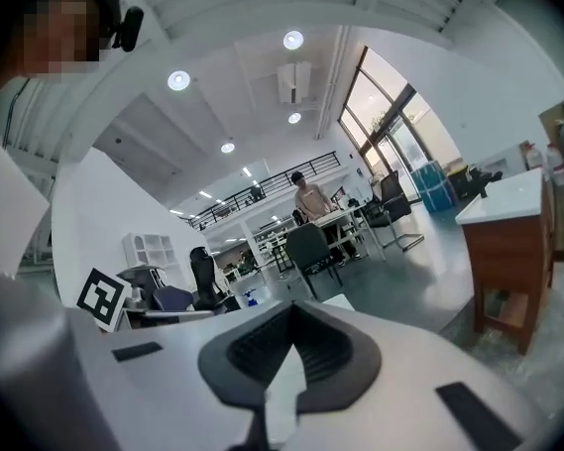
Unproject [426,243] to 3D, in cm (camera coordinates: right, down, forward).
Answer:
(162.7, 20.2, 125.7)

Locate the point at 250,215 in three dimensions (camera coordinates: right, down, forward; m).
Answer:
(-1.297, -0.404, 6.055)

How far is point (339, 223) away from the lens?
6.185 ft

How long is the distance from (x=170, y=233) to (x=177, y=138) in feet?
12.748

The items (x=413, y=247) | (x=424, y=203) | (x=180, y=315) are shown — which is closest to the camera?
(x=180, y=315)

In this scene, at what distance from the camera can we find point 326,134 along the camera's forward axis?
19.799ft

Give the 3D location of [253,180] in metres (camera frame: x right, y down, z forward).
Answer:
(-1.290, -1.982, 6.489)

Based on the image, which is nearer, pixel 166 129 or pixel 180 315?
pixel 180 315

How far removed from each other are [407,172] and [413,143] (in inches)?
34.14

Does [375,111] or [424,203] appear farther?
[375,111]

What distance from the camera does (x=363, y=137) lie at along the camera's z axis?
437.7cm

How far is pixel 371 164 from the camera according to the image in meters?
4.612

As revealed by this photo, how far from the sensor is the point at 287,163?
20.604ft

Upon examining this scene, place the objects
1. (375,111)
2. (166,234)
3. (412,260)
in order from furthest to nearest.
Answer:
1. (375,111)
2. (166,234)
3. (412,260)

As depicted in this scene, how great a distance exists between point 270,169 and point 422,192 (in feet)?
18.223

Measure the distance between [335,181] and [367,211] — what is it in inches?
79.34

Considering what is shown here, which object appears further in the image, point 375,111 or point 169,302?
point 375,111

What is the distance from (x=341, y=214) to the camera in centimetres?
158.5

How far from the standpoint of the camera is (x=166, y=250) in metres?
2.559

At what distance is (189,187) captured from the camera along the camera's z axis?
618.9cm

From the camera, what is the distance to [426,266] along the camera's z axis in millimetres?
935

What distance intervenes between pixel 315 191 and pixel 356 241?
5.594 ft

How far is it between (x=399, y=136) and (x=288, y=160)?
436.2 cm
